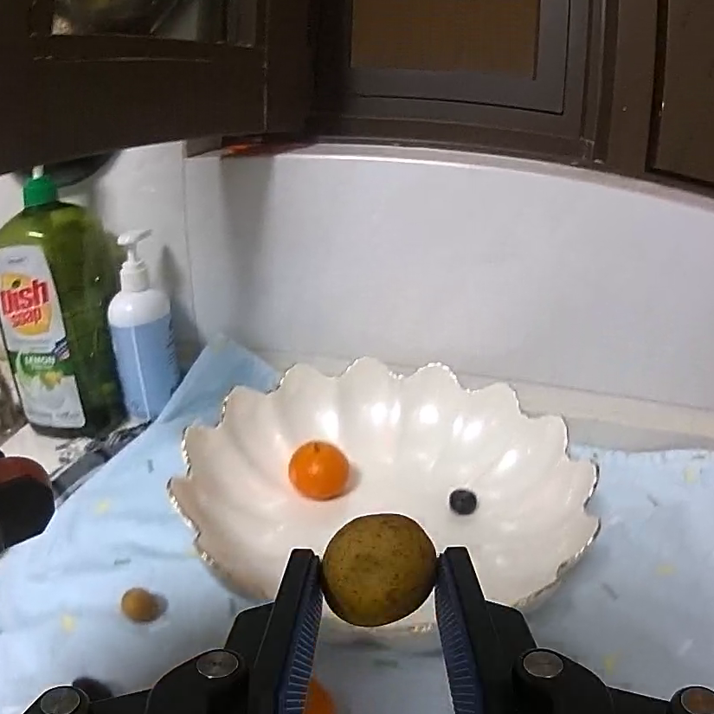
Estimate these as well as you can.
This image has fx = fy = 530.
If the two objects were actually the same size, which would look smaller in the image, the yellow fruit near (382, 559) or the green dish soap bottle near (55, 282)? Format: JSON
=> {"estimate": "the green dish soap bottle"}
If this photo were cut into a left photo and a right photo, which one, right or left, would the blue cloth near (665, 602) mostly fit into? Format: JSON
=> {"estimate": "right"}
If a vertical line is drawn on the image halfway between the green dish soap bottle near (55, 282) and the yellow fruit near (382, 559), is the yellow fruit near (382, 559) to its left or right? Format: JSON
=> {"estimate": "right"}
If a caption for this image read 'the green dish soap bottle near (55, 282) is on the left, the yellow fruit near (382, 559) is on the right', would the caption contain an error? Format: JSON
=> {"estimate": "no"}
